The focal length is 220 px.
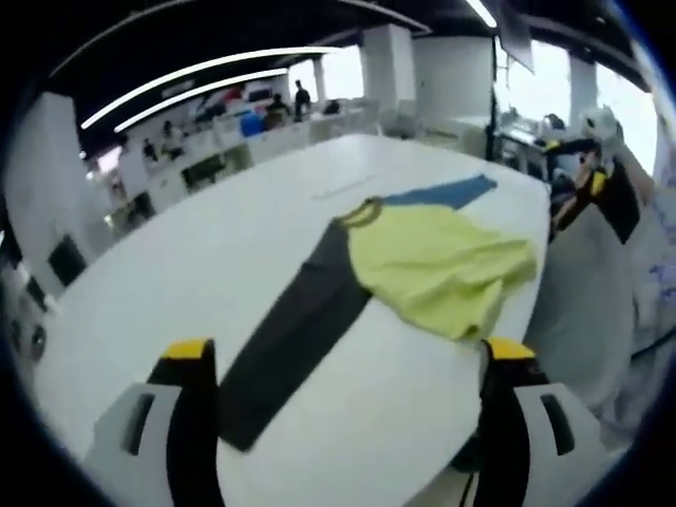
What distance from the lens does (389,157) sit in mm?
875

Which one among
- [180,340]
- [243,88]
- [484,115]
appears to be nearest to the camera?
[180,340]

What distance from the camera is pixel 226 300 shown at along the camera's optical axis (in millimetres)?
360

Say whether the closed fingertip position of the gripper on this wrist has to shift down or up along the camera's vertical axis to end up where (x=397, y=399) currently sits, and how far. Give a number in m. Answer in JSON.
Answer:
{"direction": "down", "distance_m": 0.128}

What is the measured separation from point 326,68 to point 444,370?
669.7cm

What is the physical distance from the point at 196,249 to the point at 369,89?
15.905ft

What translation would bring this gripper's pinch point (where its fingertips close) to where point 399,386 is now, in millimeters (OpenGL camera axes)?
(68, -116, -105)

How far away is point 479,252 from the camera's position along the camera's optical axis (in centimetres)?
36.3

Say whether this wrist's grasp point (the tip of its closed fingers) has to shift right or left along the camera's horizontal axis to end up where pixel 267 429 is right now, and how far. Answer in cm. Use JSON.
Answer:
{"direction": "left", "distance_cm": 9.1}

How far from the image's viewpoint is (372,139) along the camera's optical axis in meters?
1.159

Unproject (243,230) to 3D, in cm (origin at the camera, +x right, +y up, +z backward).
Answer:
(-26.3, 4.5, -53.7)

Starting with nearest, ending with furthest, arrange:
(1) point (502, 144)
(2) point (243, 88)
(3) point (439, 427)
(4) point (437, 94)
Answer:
1. (3) point (439, 427)
2. (1) point (502, 144)
3. (4) point (437, 94)
4. (2) point (243, 88)

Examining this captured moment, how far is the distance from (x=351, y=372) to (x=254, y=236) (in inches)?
15.46

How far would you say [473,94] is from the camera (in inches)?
129.49

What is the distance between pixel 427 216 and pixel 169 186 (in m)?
2.264

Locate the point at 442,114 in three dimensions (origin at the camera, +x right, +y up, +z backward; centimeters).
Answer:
(216.3, 299.8, -405.9)

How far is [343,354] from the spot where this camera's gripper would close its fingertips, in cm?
17.3

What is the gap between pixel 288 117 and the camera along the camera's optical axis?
7.740 feet

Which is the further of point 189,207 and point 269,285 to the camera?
point 189,207

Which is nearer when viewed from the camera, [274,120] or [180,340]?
[180,340]

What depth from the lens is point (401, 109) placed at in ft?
10.869

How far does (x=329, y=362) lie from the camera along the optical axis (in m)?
0.265

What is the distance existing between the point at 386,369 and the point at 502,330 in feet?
0.607

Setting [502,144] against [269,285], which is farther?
[502,144]

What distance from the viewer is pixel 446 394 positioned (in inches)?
8.21

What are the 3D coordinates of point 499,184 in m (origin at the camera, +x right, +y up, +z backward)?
(0.538, 0.224, -0.631)

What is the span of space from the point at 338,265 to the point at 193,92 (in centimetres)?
694.7
